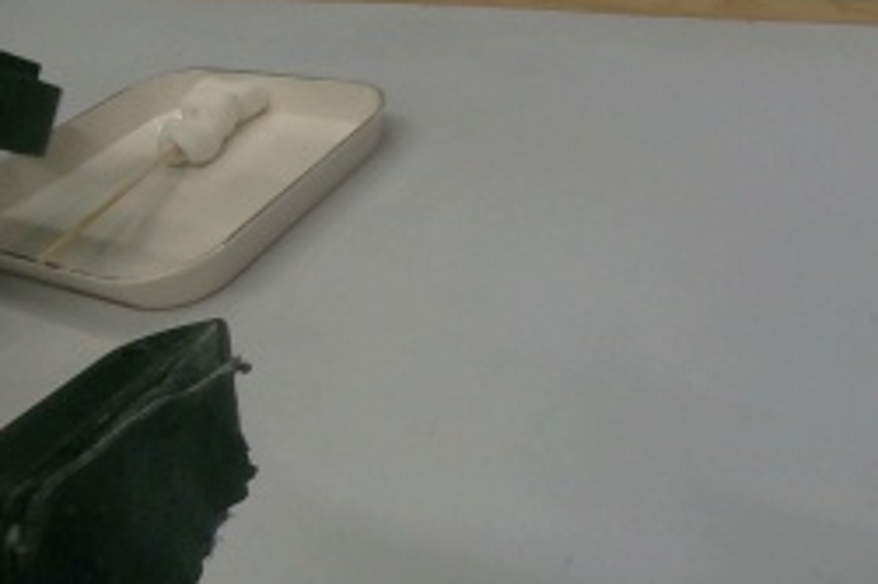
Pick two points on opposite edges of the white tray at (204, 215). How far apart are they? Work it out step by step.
True size ~ 15.7 cm
Opposite edges: (22, 273), (353, 84)
Size in pixels = sqrt((353 - 22)**2 + (273 - 84)**2) = 381 px
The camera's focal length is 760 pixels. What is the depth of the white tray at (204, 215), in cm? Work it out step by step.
Depth = focal length * true size / size in pixels = 760 * 15.7 / 381 = 31.3 cm
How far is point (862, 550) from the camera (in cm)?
16.7
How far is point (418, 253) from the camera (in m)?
0.273
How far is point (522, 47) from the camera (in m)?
0.405
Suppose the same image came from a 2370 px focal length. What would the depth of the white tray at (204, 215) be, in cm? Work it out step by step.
Depth = focal length * true size / size in pixels = 2370 * 15.7 / 381 = 97.7 cm
